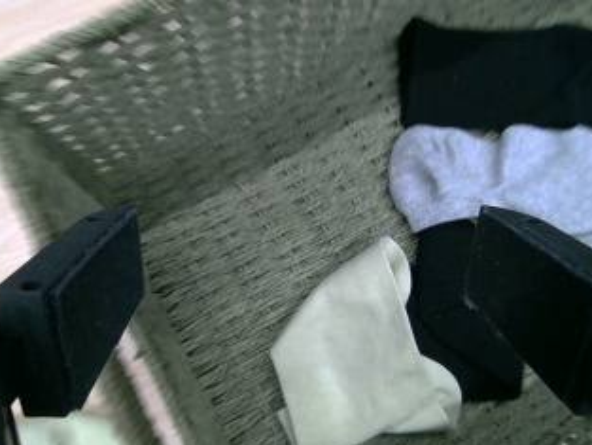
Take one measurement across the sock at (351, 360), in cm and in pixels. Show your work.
True size ≈ 8.4 cm
Edges: (320, 284), (380, 431)
Size in pixels = sqrt((380 - 320)^2 + (431 - 284)^2) = 159 px
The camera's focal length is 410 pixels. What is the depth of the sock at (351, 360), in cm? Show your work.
Distance = focal length * true size / size in pixels = 410 * 8.4 / 159 = 21.7 cm
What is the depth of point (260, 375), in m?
0.235
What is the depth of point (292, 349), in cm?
22.5
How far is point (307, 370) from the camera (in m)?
0.223
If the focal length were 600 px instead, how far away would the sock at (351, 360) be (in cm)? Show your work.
Distance = focal length * true size / size in pixels = 600 * 8.4 / 159 = 31.7 cm
